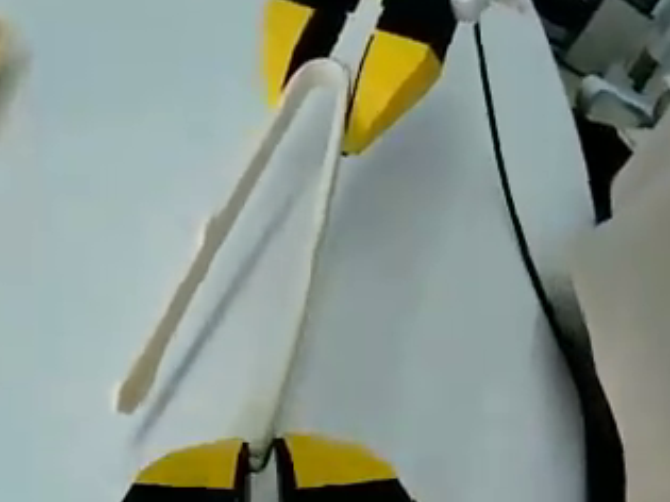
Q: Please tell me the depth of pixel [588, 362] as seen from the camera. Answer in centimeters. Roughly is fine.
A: The camera is 22 centimeters from pixel [588, 362].
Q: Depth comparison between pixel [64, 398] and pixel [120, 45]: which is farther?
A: Pixel [120, 45] is farther.
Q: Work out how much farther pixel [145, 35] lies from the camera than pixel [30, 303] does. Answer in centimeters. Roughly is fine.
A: Roughly 13 centimeters farther from the camera.
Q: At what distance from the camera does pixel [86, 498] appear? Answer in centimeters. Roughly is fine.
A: I'd say 12 centimeters.
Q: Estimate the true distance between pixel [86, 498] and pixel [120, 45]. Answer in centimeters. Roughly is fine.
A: About 28 centimeters, straight-line.
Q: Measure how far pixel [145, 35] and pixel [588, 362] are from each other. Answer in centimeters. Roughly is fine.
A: Looks like 35 centimeters.
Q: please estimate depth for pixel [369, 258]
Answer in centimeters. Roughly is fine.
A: Around 21 centimeters.
